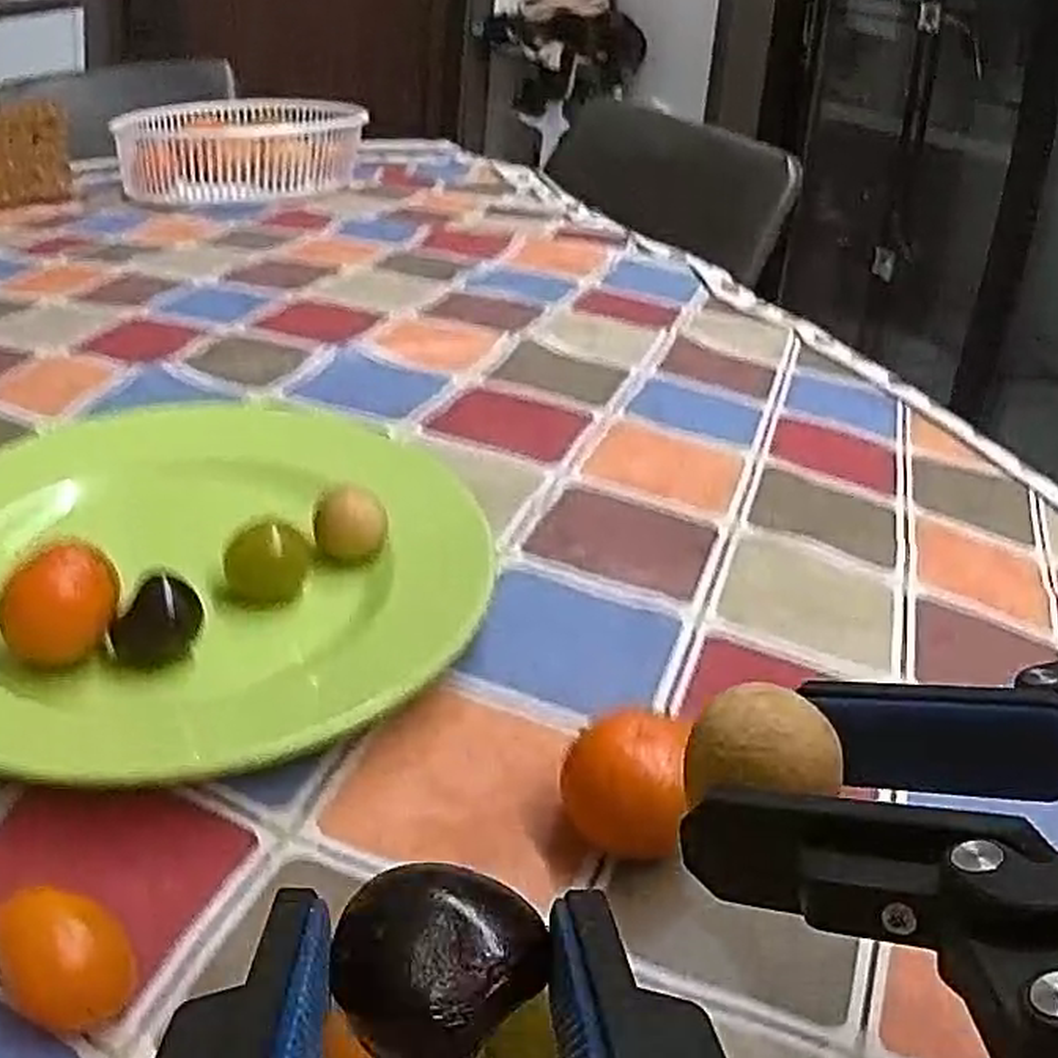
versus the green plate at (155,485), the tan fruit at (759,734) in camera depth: closer
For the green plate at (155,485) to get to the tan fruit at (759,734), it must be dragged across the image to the right.
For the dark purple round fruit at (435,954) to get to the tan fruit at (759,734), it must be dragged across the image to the right.
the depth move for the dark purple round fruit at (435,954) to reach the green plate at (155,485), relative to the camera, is farther
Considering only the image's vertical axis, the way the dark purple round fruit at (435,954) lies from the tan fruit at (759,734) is down.
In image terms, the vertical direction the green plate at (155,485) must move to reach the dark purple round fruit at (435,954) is down.
